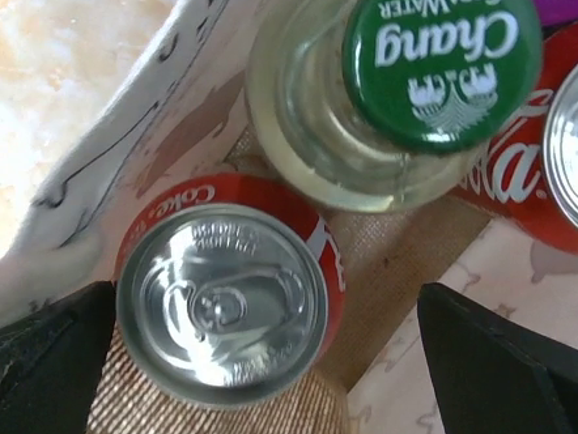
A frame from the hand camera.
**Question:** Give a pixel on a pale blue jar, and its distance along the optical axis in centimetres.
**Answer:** This photo doesn't show any pale blue jar.

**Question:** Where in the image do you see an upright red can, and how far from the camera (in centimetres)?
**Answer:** (224, 301), 12.4 cm

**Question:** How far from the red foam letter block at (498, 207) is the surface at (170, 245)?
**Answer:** I can't see the red foam letter block here.

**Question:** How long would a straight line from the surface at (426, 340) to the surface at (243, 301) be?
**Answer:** Close to 5.2 cm.

